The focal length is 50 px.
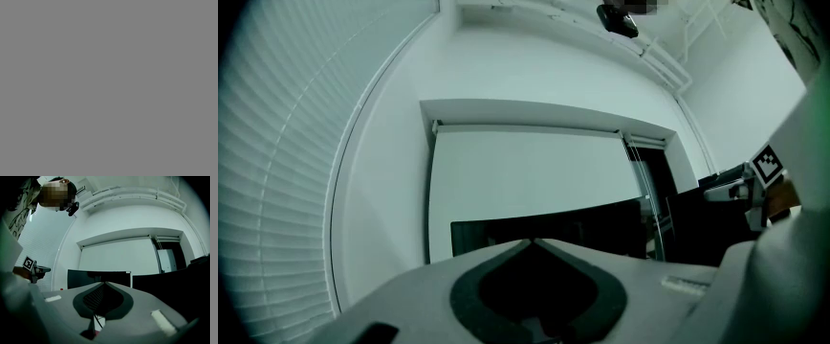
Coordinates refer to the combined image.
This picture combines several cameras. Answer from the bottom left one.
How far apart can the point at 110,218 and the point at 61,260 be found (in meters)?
1.128

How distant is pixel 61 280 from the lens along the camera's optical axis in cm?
56.1

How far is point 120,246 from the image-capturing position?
0.704m

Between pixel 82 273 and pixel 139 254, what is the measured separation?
696 millimetres

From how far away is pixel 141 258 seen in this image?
0.552m

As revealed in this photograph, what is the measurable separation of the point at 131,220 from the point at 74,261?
121.7 centimetres

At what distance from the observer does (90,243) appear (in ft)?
2.980

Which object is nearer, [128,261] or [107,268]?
[128,261]

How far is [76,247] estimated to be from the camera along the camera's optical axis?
36.06 inches

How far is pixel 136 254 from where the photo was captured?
59.1cm

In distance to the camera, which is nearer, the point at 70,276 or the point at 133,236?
the point at 70,276

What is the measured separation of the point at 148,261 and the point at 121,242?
461 millimetres

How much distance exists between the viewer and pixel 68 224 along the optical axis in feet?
2.358

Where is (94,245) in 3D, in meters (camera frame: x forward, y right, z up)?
(0.895, -0.200, 0.258)

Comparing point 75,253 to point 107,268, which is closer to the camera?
point 107,268

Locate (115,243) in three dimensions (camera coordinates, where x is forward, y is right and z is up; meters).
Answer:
(0.752, 0.156, 0.238)

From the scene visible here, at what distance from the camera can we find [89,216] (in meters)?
1.216

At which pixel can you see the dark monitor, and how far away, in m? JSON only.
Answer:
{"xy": [99, 276], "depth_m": 0.334}
